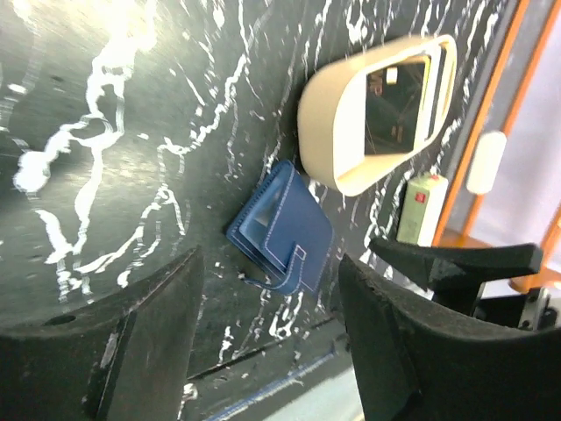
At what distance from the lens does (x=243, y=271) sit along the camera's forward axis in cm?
29.9

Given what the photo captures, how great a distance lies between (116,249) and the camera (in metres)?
0.209

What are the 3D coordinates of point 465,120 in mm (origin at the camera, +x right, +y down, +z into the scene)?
(292, -141, 521)

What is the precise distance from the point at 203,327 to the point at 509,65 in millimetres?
601

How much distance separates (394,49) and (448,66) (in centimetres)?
8.0

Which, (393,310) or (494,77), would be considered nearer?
(393,310)

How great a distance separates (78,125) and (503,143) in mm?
626

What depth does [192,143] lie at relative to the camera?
0.218 metres

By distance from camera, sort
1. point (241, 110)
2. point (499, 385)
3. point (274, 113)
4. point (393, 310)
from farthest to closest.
point (274, 113) > point (241, 110) > point (393, 310) > point (499, 385)

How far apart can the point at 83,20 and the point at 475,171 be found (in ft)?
2.005

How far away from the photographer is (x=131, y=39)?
17.2 centimetres

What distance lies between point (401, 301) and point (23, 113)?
0.174 meters

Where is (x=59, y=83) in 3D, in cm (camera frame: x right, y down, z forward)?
(-10.0, -6.0, 15.8)

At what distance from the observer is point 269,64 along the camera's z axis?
23.6cm

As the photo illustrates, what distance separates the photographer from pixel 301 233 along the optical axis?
0.285 m

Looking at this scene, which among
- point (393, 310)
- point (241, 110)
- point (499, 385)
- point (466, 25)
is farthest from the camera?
point (466, 25)

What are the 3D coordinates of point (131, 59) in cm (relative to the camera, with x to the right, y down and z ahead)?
(-7.3, -7.9, 17.6)

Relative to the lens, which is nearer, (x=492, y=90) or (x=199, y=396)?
(x=199, y=396)

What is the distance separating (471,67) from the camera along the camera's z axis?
1.531ft

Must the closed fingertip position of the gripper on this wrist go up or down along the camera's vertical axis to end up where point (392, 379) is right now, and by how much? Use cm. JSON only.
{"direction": "down", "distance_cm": 2.1}

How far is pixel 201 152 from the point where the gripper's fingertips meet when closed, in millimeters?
106

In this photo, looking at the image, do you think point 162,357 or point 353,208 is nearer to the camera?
point 162,357

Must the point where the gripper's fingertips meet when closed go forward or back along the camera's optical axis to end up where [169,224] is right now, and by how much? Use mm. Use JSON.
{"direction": "forward", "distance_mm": 80}

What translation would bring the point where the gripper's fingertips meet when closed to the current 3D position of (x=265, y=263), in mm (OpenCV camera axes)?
(-6, 25, 148)

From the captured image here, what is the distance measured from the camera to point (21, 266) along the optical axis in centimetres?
17.6

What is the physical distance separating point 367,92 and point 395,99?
0.026m

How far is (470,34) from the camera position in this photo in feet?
1.409
